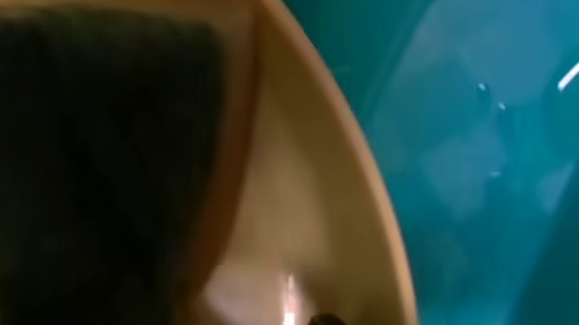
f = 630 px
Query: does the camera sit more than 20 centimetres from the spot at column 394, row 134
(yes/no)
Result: No.
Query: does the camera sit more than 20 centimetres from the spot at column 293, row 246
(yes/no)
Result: No.
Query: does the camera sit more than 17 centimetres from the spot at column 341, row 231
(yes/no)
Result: No.
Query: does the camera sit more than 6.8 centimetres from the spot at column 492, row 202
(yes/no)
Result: Yes.
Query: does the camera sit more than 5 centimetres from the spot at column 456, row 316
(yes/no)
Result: Yes.
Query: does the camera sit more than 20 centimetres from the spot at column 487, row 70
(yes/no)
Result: No.
